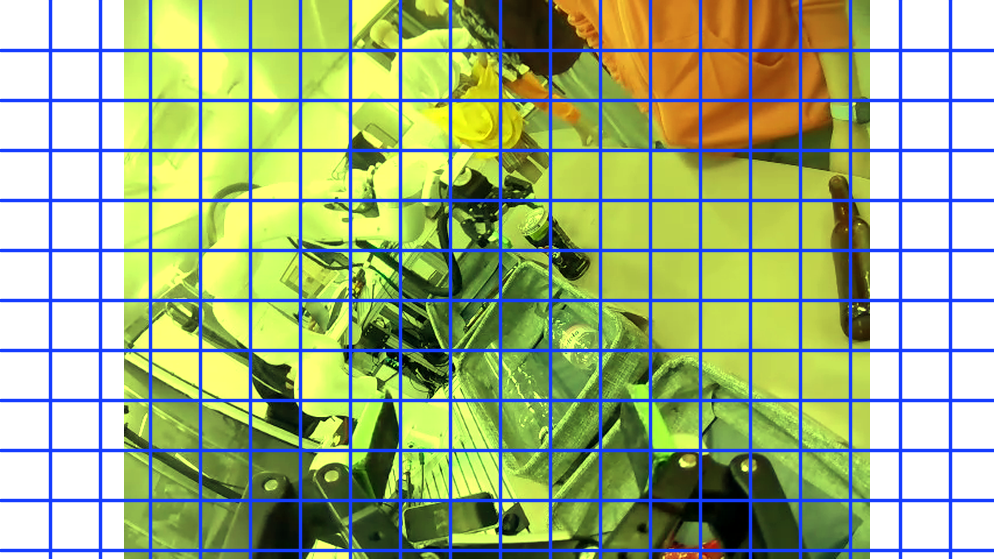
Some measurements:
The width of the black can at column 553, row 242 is 49 mm.
